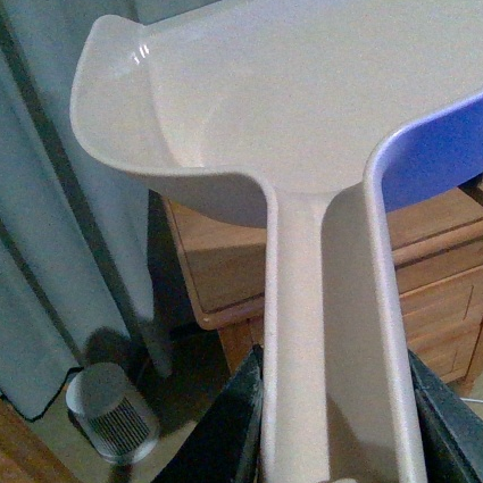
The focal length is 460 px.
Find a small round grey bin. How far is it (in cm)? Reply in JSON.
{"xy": [108, 401], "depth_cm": 81.9}
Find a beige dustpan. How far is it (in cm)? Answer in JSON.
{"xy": [301, 111], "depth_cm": 21.8}
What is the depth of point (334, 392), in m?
0.092
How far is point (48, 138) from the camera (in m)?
0.705
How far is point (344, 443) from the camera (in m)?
0.085
